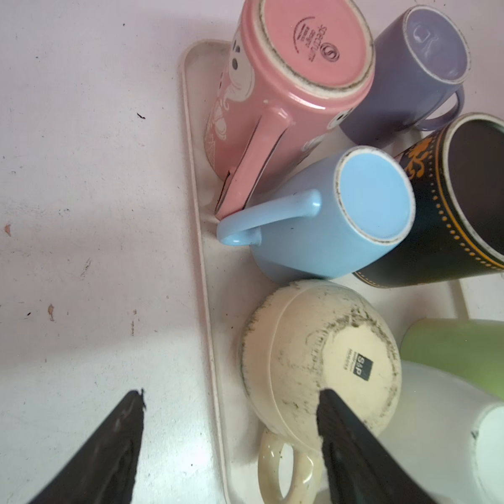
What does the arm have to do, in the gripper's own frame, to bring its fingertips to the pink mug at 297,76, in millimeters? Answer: 37 right, then 97 up, then 110 forward
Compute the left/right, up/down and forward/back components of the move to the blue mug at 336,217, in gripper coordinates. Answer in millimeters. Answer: 59 right, then 33 up, then 82 forward
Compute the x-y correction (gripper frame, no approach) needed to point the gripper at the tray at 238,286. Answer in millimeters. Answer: 9 right, then 46 down
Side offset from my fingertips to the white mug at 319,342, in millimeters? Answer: 48 right
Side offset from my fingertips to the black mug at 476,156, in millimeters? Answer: 175 right
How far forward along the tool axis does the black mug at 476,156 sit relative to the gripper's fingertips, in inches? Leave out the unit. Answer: 5.5
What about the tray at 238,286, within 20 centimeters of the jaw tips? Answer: yes
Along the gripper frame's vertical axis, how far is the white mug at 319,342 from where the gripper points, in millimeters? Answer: 21 down
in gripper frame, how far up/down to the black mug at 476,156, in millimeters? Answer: 53 up
